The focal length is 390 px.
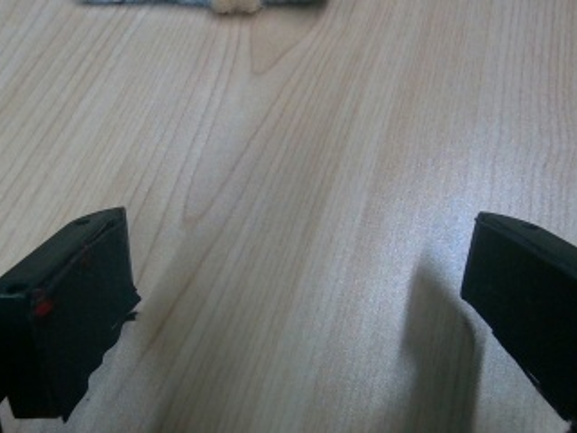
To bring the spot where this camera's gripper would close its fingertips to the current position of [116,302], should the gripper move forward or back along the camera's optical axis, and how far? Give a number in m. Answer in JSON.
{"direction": "back", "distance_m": 0.033}

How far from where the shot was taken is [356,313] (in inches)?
4.11

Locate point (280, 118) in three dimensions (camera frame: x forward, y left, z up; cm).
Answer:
(12.9, 0.3, 3.2)

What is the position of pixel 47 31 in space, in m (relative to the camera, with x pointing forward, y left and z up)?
(0.144, 0.093, 0.071)

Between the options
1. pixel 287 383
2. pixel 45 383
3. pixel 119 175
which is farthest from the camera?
pixel 119 175

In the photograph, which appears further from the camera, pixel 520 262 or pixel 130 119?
pixel 130 119

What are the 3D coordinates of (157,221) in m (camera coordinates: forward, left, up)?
(0.113, 0.039, -0.001)

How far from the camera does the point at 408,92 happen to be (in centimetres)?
13.5

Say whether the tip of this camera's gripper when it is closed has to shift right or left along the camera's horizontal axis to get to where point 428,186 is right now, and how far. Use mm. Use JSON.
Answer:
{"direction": "right", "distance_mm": 40}

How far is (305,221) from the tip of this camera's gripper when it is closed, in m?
0.007

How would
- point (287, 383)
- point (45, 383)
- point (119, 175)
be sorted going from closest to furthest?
1. point (45, 383)
2. point (287, 383)
3. point (119, 175)

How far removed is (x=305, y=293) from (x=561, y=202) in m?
0.08

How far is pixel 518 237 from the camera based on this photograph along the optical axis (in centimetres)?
7.9

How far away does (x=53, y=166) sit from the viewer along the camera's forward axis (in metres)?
0.12

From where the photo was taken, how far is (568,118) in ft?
0.43

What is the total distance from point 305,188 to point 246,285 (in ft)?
0.11

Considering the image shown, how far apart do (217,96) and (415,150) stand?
2.65 inches

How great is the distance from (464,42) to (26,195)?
15.8 centimetres

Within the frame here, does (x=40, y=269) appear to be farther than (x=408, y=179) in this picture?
No

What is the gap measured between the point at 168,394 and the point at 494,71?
14.5 cm

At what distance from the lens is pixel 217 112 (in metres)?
0.13

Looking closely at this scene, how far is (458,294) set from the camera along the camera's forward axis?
0.352ft

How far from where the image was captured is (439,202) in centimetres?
11.8

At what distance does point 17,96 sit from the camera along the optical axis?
13.0 cm

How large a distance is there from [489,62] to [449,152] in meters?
0.04

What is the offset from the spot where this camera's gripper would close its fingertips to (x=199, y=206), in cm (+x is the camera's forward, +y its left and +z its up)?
(0.1, 2.8, 1.1)

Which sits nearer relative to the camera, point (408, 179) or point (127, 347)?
point (127, 347)
